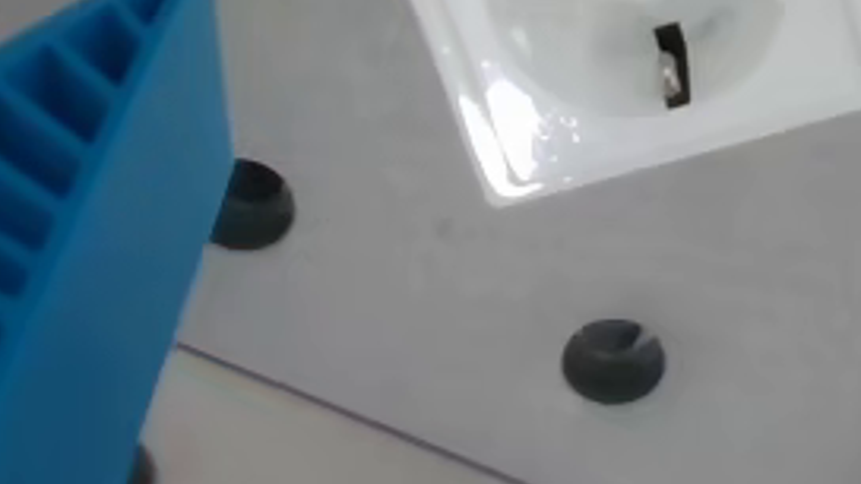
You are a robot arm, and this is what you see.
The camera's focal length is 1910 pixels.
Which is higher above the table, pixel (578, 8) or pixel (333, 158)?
Pixel (578, 8).
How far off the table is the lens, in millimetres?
278 mm.
